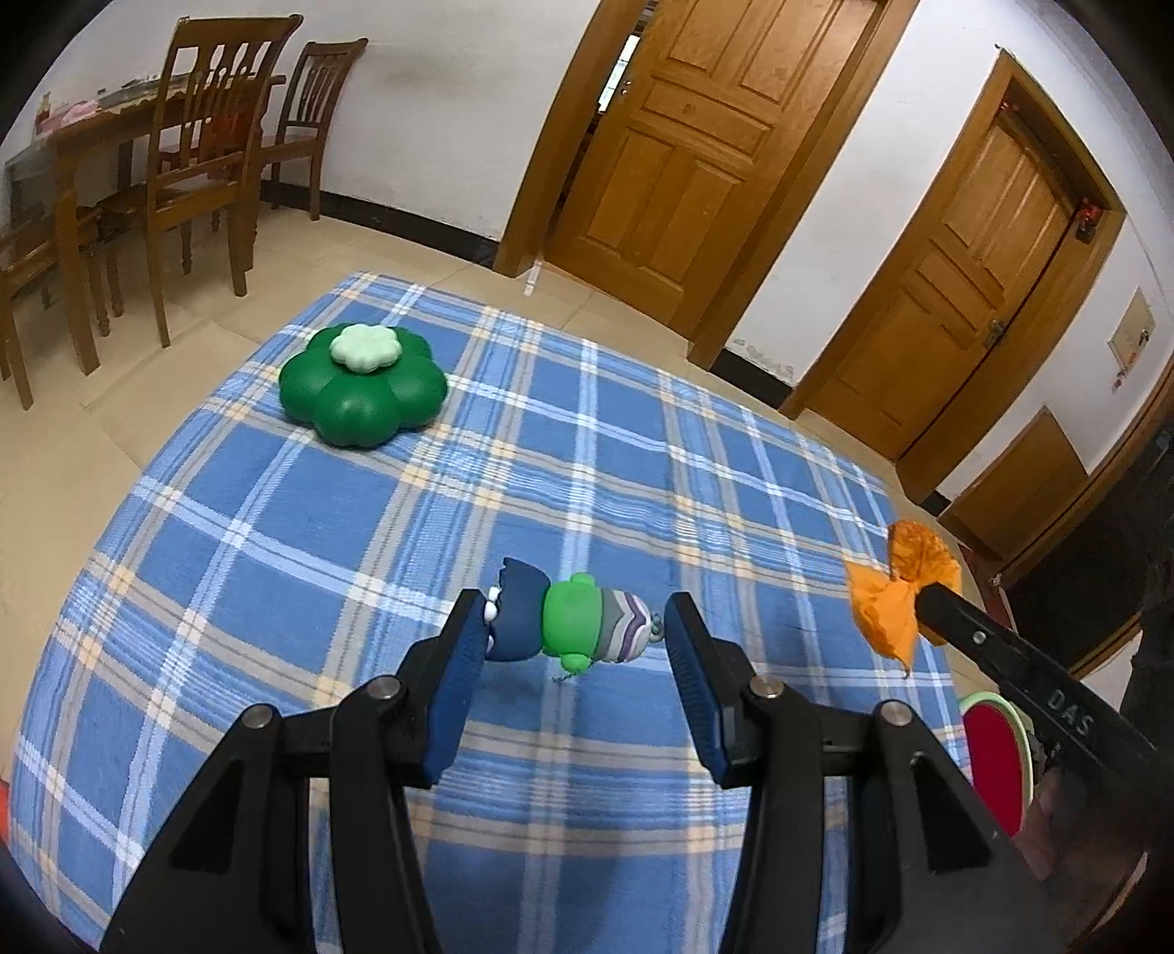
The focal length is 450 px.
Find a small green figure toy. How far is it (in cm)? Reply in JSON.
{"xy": [572, 621], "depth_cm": 11.4}
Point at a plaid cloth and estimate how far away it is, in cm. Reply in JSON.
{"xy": [271, 564], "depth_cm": 15.4}
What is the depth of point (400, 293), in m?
0.32
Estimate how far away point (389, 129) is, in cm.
132.7
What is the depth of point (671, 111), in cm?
133.7
